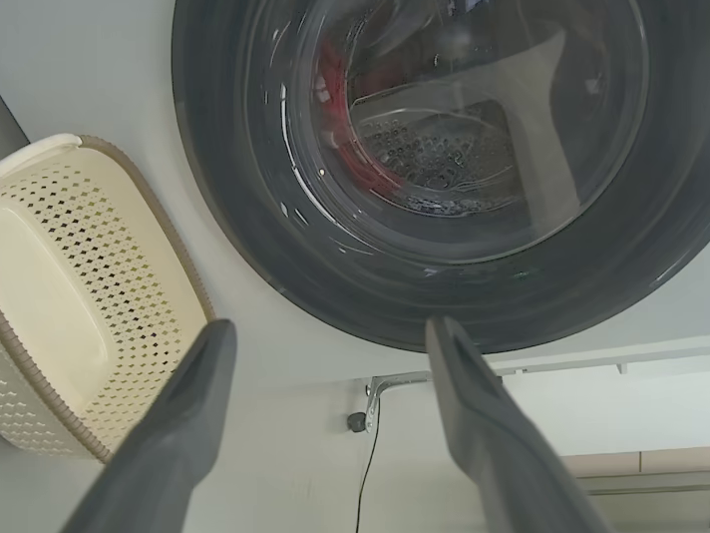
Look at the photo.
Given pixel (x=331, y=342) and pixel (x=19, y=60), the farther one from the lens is pixel (x=331, y=342).
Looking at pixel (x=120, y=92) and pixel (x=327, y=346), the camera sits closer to pixel (x=120, y=92).
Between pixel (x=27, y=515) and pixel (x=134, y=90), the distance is 0.413m.
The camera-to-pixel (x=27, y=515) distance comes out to 0.446m.
